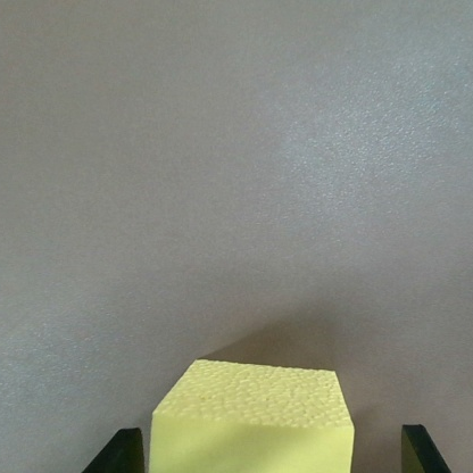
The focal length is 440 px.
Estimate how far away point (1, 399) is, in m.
0.185
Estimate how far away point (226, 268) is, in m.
0.184
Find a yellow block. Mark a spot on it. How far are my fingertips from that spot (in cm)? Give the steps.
Where the fingertips would meet: pixel (272, 434), depth ~ 16.4 cm
Yellow block: pixel (251, 440), depth ~ 12.4 cm
Ahead = object depth - fingertip depth = 12.4 - 16.4 = -4.0 cm
Right of the fingertips ~ -0.3 cm
Down from the fingertips ~ -1.3 cm
Distance = sqrt(ahead**2 + right**2 + down**2) = sqrt((-4.0)**2 + (-0.3)**2 + (-1.3)**2) = 4.2 cm
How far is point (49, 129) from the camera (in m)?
0.178
